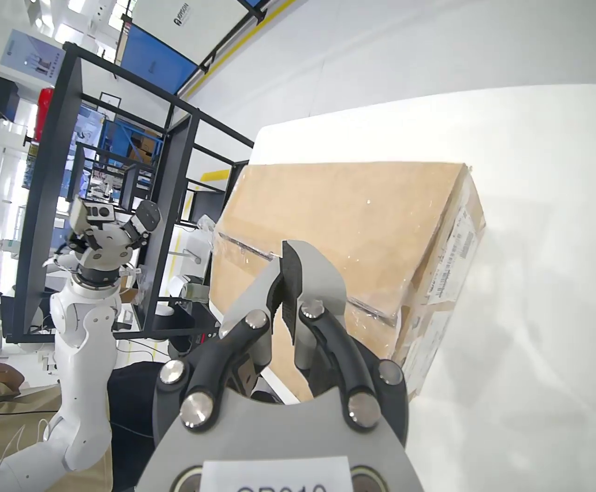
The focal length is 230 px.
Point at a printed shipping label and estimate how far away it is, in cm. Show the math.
Position in the image: (450, 274)
Edge pixels: (439, 302), (471, 219)
Span in pixels = √((471 - 439)² + (302 - 219)²) = 89 px
Physical span ≈ 8.3 cm
Depth = focal length × physical span / span in pixels = 230 × 8.3 / 89 = 21.4 cm
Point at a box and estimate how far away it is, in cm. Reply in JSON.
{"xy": [400, 229], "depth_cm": 16.6}
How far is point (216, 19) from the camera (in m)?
2.275
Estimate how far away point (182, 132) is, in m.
0.823
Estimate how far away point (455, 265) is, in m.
0.206
